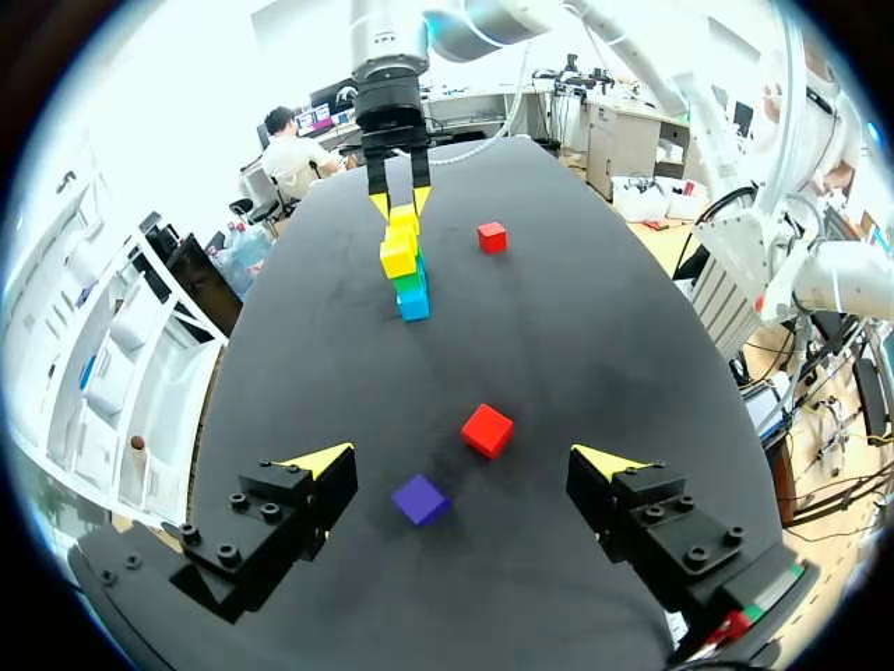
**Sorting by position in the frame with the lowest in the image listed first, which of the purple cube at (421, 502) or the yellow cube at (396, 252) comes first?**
the purple cube

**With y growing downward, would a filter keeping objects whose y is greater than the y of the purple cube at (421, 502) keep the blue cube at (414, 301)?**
no

